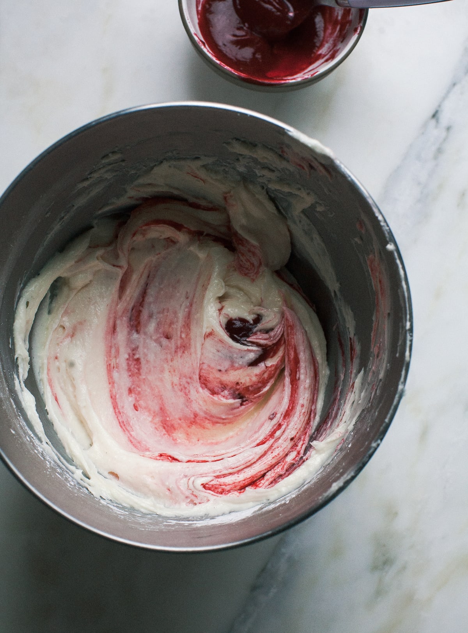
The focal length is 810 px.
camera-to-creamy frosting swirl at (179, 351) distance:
0.419 m
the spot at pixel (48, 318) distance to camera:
0.400 m
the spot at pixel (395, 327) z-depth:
0.344 m
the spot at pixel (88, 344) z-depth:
0.408 m
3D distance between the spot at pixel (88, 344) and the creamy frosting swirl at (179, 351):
0.046 m
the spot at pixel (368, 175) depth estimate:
0.427 m
